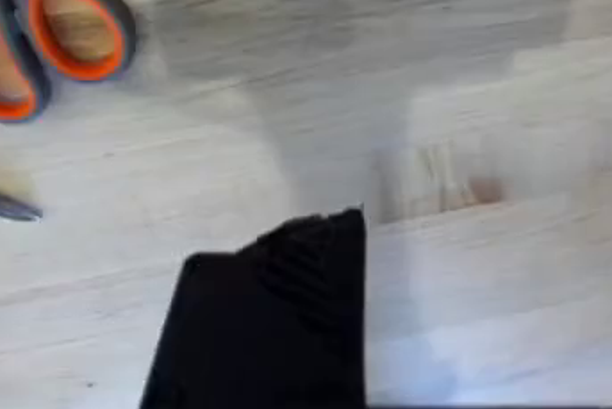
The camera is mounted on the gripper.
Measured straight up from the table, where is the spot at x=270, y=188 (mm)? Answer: 0
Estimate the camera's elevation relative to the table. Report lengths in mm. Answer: 287
